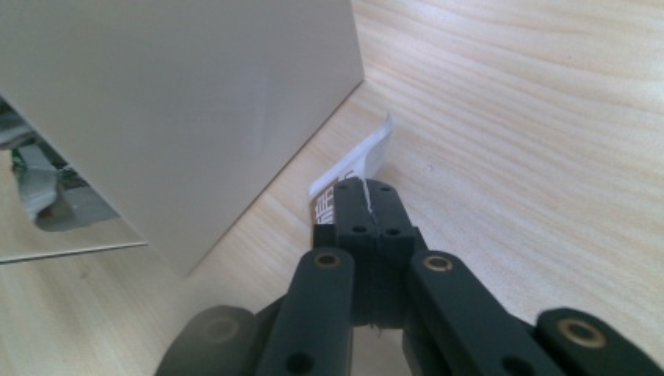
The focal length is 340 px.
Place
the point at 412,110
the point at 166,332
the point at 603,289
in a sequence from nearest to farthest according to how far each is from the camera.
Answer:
the point at 603,289 < the point at 166,332 < the point at 412,110

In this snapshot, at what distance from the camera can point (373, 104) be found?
16.5 centimetres

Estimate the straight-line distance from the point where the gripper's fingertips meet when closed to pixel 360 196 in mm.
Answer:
12

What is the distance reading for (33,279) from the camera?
0.534 ft

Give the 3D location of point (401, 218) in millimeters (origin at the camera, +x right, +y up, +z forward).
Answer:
(18, -8, 88)

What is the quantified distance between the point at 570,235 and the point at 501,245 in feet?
0.076

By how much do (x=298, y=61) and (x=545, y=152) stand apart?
4.09 inches

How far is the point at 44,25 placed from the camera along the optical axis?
69 mm

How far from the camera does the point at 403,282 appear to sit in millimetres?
81

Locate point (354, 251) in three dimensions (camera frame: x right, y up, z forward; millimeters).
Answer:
(6, -15, 81)

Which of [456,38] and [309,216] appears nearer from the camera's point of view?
[309,216]

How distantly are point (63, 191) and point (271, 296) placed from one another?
0.079m

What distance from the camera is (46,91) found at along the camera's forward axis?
7.4 cm

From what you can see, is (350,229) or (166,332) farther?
(166,332)

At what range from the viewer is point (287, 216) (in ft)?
0.483

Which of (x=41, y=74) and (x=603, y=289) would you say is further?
(x=603, y=289)

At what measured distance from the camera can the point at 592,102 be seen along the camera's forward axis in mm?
140

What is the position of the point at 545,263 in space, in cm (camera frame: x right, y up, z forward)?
(7.4, -2.6, 11.7)

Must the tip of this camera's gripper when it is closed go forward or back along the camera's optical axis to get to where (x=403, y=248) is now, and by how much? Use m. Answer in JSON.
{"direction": "back", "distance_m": 0.032}

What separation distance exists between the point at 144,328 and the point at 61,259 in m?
0.065

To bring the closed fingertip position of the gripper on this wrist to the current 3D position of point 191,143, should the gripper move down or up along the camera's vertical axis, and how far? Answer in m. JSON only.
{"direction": "up", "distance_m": 0.021}

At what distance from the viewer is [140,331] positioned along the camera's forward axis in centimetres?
13.8

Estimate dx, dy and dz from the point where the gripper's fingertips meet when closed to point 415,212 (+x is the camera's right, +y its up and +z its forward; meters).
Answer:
(0.025, -0.003, 0.023)

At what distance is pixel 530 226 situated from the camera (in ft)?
0.406

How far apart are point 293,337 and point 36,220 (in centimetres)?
9.4

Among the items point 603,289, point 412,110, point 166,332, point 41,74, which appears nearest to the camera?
point 41,74

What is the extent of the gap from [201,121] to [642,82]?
0.569 feet
